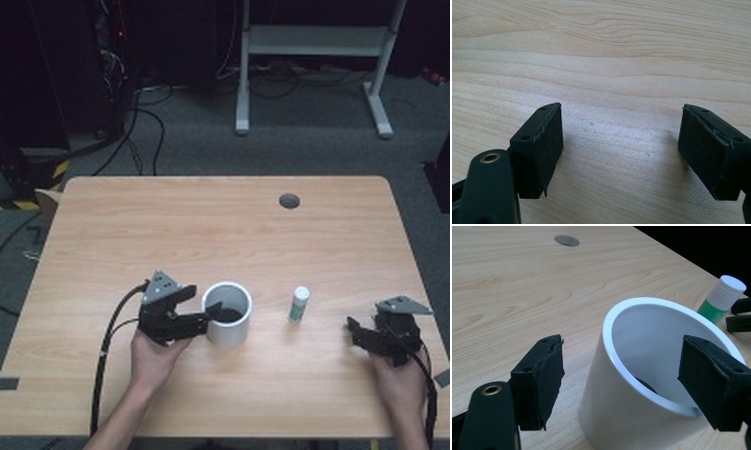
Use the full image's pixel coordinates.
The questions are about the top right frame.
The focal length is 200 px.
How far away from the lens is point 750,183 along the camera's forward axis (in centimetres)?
6.2

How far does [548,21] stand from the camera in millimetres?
154

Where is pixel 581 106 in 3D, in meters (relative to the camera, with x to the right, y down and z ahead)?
(-0.011, -0.003, 0.117)

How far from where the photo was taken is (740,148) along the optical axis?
6.1 cm

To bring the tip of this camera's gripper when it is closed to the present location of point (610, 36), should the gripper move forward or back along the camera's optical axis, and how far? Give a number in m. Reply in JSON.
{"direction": "forward", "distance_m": 0.033}

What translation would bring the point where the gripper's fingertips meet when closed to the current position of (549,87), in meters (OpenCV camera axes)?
(-0.042, -0.021, 0.012)

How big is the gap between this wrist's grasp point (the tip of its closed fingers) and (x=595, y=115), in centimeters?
1.5

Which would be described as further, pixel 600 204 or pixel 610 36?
pixel 610 36

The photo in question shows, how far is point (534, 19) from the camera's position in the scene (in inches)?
6.11

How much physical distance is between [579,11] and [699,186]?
0.478 feet

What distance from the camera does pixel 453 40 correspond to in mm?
144

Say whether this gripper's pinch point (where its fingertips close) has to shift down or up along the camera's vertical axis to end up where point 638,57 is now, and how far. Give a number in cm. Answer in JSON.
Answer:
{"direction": "up", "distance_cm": 4.3}

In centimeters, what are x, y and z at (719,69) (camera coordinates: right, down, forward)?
(7.7, -2.8, 13.0)

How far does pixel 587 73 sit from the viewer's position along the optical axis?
0.424ft

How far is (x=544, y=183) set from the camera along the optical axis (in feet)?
0.229

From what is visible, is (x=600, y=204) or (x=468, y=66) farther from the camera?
(x=468, y=66)

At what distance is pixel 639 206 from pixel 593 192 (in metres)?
0.022

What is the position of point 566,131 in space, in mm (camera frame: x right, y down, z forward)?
(-19, 11, 110)

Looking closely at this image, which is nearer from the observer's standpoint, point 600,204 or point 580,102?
point 600,204

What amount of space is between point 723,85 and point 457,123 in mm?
157

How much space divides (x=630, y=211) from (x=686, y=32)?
12.8 centimetres

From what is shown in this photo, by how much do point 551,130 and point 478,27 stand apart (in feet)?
0.404

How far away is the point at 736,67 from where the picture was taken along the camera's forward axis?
13.1cm

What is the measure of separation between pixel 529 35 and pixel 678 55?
0.106 m

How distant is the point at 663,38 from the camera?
5.67 inches

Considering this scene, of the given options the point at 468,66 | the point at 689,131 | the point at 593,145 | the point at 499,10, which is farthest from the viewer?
the point at 499,10

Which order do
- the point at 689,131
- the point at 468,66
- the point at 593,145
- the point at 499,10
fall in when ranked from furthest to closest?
the point at 499,10 > the point at 468,66 > the point at 593,145 > the point at 689,131
